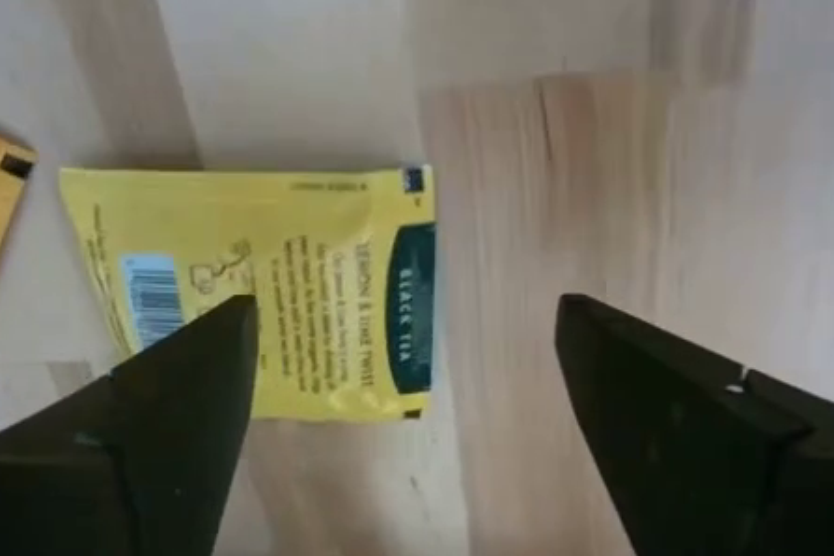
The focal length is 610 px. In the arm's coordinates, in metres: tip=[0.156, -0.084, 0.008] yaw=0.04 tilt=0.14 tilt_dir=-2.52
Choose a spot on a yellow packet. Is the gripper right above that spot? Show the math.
Yellow packet: at (312, 239)
Going straight down, the gripper lands at: (425, 280)
Error right in the image ≈ -0.023 m
Error up in the image ≈ 0.008 m
Image right, in the arm's axes = (cos(yaw), sin(yaw)) = (cos(0.04), sin(0.04)) = (0.999, 0.040)
Image up, in the arm's axes = (-sin(yaw), cos(yaw)) = (-0.040, 0.999)
Move = error right * image right + error up * image up = -0.023 * (0.999, 0.040) + 0.008 * (-0.040, 0.999) = (-0.023, 0.007) m
Target = tip + move = (0.156, -0.084) + (-0.023, 0.007) = (0.133, -0.077) m
Distance to move = sqrt((-0.023)^2 + 0.007^2) = 0.024 m
Lined up (within 0.02 m)? 0.024 >= 0.02, so no
